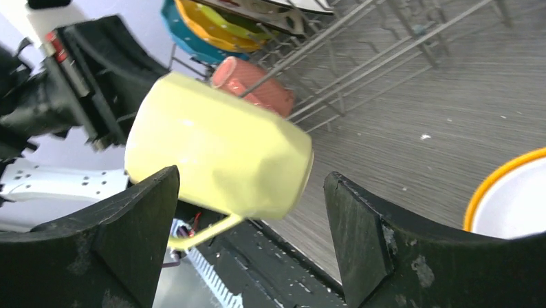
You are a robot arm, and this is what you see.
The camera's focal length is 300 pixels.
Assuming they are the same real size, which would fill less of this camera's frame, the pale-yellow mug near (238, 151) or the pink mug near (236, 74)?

the pink mug

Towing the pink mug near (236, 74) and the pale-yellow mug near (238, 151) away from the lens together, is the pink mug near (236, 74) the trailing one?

no

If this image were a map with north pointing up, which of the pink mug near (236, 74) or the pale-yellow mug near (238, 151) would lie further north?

the pink mug

